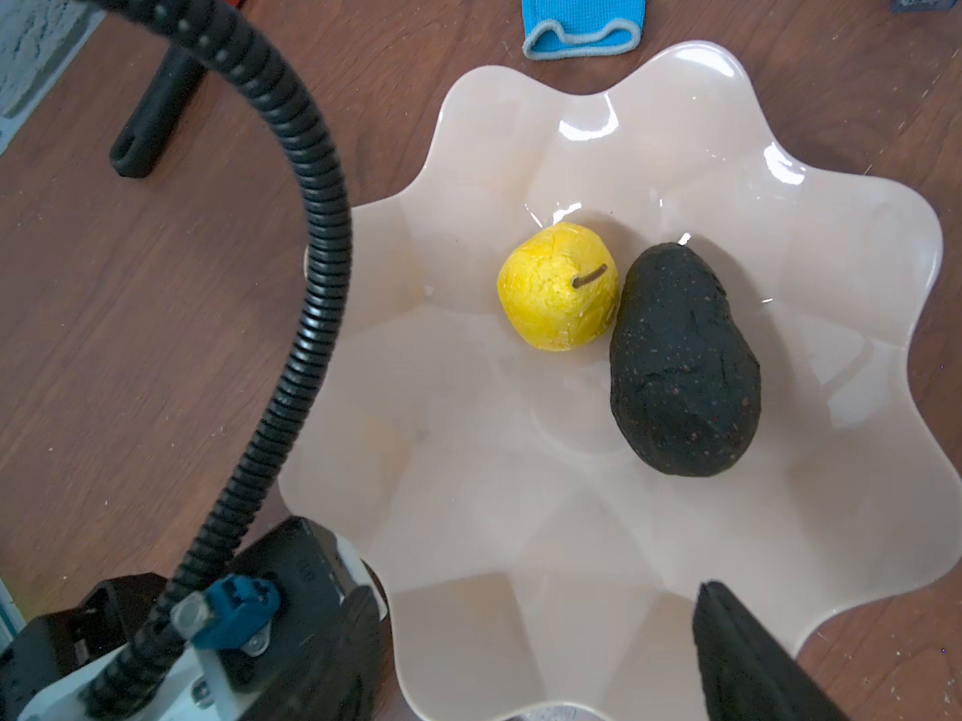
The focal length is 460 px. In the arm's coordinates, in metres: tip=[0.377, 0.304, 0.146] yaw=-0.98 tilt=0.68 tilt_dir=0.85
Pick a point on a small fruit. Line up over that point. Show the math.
Small fruit: pixel (557, 283)
Spot straight below the gripper: (587, 514)
Error right in the image: about -0.007 m
Error up in the image: about 0.092 m
Image right, in the arm's axes = (cos(yaw), sin(yaw)) = (cos(-0.98), sin(-0.98)) = (0.557, -0.830)
Image up, in the arm's axes = (-sin(yaw), cos(yaw)) = (0.830, 0.557)
Move = error right * image right + error up * image up = -0.007 * (0.557, -0.830) + 0.092 * (0.830, 0.557) = (0.072, 0.057) m
Goal = tip + move = (0.377, 0.304) + (0.072, 0.057) = (0.449, 0.361) m
Distance to move = sqrt(0.072^2 + 0.057^2) = 0.092 m
Lined up to begin with (within 0.02 m)? 0.092 >= 0.02, so no
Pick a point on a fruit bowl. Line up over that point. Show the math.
Fruit bowl: pixel (544, 553)
Spot straight below the gripper: (587, 514)
Error right in the image: about -0.019 m
Error up in the image: about -0.014 m
Image right, in the arm's axes = (cos(yaw), sin(yaw)) = (cos(-0.98), sin(-0.98)) = (0.557, -0.830)
Image up, in the arm's axes = (-sin(yaw), cos(yaw)) = (0.830, 0.557)
Move = error right * image right + error up * image up = -0.019 * (0.557, -0.830) + (-0.014) * (0.830, 0.557) = (-0.022, 0.008) m
Goal = tip + move = (0.377, 0.304) + (-0.022, 0.008) = (0.355, 0.312) m
Distance to move = sqrt((-0.022)^2 + 0.008^2) = 0.023 m
Lined up to begin with (within 0.02 m)? 0.023 >= 0.02, so no
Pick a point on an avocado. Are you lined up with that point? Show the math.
Avocado: pixel (684, 365)
Spot straight below the gripper: (587, 514)
Error right in the image: about 0.041 m
Error up in the image: about 0.057 m
Image right, in the arm's axes = (cos(yaw), sin(yaw)) = (cos(-0.98), sin(-0.98)) = (0.557, -0.830)
Image up, in the arm's axes = (-sin(yaw), cos(yaw)) = (0.830, 0.557)
Move = error right * image right + error up * image up = 0.041 * (0.557, -0.830) + 0.057 * (0.830, 0.557) = (0.070, -0.002) m
Goal = tip + move = (0.377, 0.304) + (0.070, -0.002) = (0.447, 0.302) m
Distance to move = sqrt(0.070^2 + (-0.002)^2) = 0.070 m
Lined up (within 0.02 m)? 0.070 >= 0.02, so no
